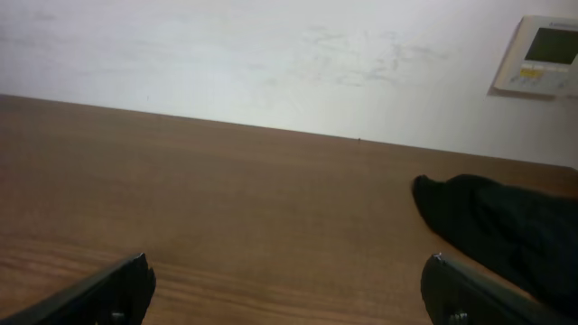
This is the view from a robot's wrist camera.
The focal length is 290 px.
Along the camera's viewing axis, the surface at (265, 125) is 63 cm out.
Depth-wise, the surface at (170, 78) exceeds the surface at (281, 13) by 8 cm.
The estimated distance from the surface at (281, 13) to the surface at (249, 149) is 25 cm.
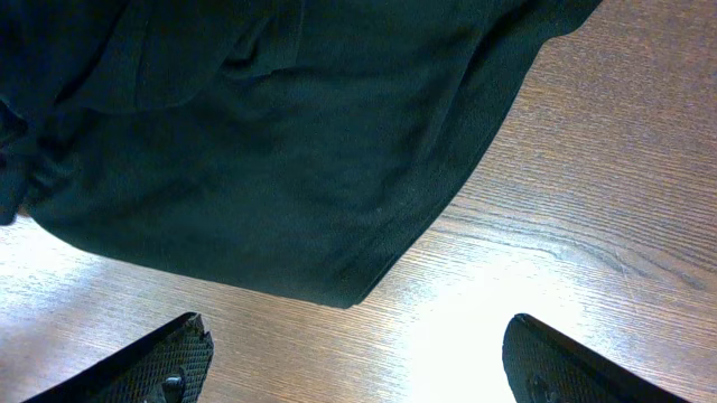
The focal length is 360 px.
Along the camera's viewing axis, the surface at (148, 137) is 25 cm out.
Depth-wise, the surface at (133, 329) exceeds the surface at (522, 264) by 5 cm.
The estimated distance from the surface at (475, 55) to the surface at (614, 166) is 12 cm.
